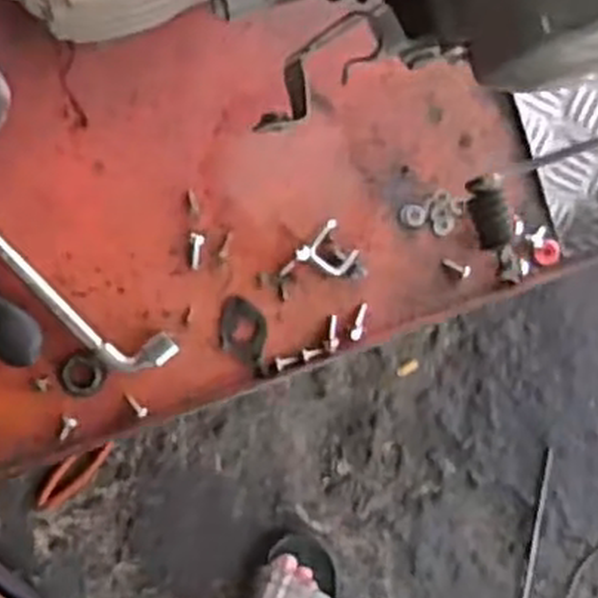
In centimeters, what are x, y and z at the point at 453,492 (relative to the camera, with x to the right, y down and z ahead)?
(19.2, 24.3, 113.7)

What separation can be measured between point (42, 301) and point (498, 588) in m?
0.753

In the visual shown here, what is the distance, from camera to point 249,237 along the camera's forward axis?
0.675 meters

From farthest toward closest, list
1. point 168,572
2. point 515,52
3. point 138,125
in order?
1. point 168,572
2. point 138,125
3. point 515,52

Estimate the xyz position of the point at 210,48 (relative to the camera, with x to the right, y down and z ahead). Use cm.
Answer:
(-6.5, -18.3, 66.3)

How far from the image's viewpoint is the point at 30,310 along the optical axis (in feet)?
2.110

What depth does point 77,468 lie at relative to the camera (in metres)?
1.076

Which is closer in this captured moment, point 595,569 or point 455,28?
point 455,28

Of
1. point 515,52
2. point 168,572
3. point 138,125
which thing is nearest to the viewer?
point 515,52

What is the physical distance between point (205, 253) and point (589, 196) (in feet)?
0.971

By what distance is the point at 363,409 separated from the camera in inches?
44.22

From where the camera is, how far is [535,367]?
44.76 inches

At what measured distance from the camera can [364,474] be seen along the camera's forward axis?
44.52 inches

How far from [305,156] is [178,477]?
1.799ft

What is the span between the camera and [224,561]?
1106 millimetres

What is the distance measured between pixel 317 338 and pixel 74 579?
1.907 ft

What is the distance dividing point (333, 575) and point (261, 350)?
53.5cm

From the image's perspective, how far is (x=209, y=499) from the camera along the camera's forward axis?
1100 millimetres

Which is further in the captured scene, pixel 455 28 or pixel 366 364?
pixel 366 364

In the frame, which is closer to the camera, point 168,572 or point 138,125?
point 138,125

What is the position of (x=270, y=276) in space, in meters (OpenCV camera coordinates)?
(-0.023, -0.017, 0.674)

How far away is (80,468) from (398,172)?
59.9 centimetres

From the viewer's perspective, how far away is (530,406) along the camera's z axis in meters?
1.137
